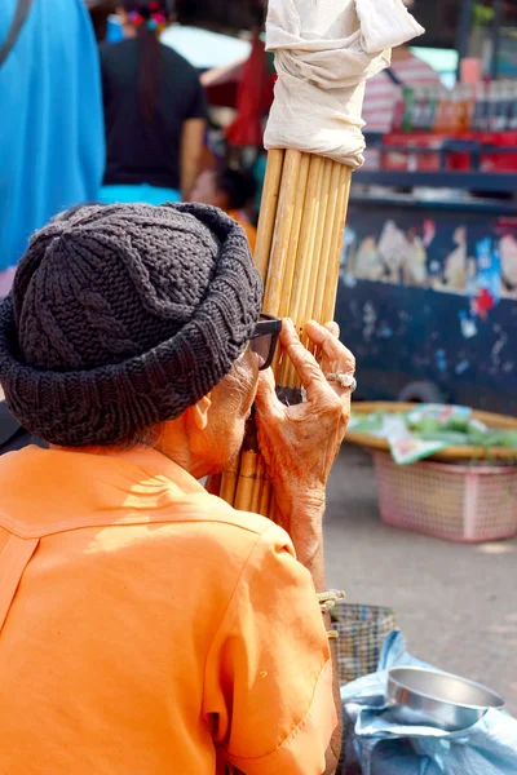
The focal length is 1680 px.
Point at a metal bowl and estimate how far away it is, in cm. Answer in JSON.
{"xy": [437, 699], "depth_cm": 227.8}
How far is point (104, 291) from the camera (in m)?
1.689
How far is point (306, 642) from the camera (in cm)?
173.6
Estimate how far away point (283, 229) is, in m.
2.063
